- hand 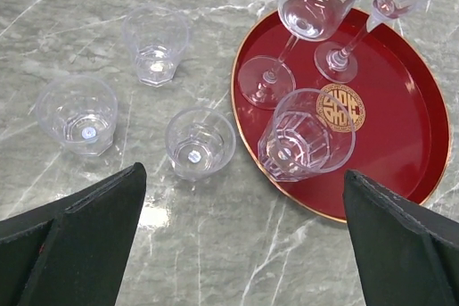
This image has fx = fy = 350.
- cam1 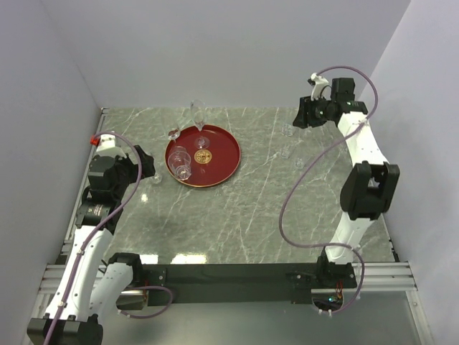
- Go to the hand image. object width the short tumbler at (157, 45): 70 millimetres
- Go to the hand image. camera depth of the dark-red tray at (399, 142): 463 millimetres
